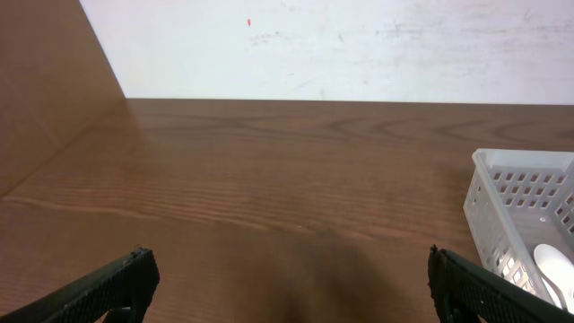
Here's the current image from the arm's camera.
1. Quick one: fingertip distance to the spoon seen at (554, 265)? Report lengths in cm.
35.0
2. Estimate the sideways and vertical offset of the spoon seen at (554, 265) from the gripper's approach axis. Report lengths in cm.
27.5 to the right and 15.5 down
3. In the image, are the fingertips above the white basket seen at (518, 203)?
no
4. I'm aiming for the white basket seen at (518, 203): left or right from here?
right
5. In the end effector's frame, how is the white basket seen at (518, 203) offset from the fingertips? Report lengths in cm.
29.2 to the right, 13.6 down and 23.6 forward
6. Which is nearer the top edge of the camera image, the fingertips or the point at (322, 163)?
the point at (322, 163)
